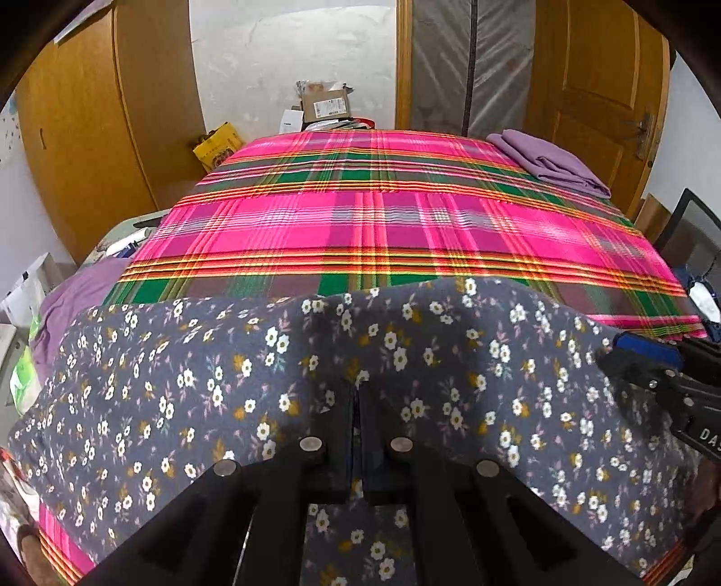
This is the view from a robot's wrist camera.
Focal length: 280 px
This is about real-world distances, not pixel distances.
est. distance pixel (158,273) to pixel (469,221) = 295 millimeters
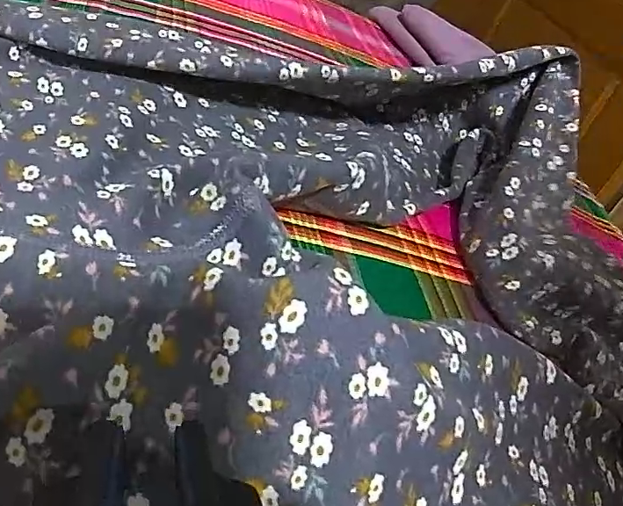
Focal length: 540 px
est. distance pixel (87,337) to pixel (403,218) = 182 millimeters
